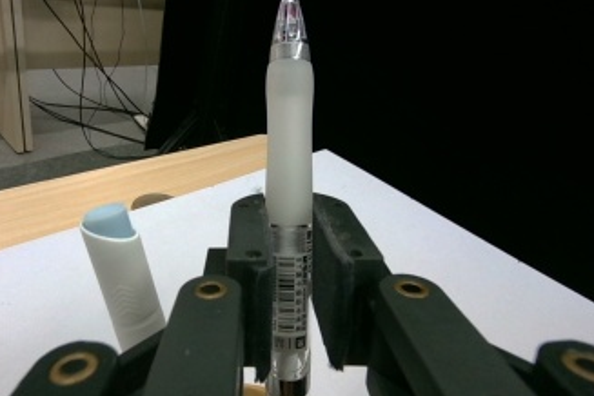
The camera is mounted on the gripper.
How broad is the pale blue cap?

1.0 centimeters.

